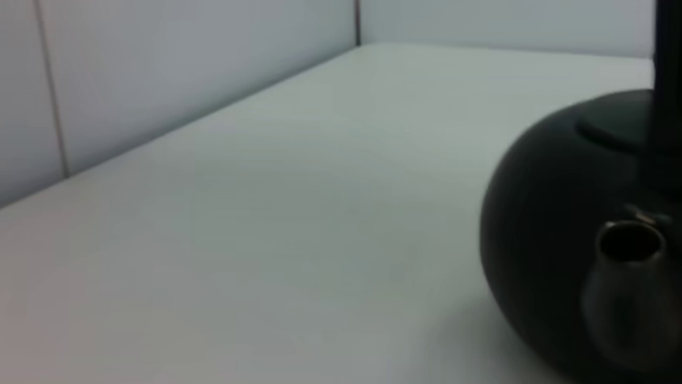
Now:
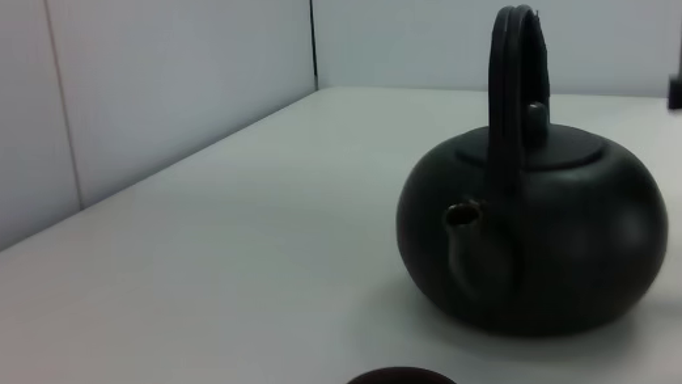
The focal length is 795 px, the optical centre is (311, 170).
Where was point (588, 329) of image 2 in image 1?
out of view
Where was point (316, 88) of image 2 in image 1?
[357, 44]
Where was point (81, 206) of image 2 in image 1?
[66, 172]
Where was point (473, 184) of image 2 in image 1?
[616, 179]
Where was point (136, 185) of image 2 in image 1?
[135, 152]
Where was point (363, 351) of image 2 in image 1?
out of view
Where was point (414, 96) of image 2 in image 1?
[472, 56]
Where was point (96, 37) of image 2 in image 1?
out of view
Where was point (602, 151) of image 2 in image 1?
out of view
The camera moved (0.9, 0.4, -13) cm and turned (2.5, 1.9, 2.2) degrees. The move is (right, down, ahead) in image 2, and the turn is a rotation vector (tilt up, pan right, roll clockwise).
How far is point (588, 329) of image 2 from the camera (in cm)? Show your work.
Same point in image 1: out of view, so can't triangulate
Depth ≈ 38.4 cm
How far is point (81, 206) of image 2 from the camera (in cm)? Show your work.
Same point in image 1: (66, 172)
Lens distortion: small
With the camera's turn undone = (66, 172) rotated by (-2.5, -1.9, -2.2) degrees = (37, 217)
Shift in x = 37 - 81 = -44 px
Pixels from centre = 37 - 311 = -274 px
Depth = (focal length · move right - pixels from centre · move ahead) / shift = (795 · 0.9 - (-274) · (-13)) / (-44) = (715.5 - 3562) / (-44) = -2846.5 / (-44) = 64.7 cm
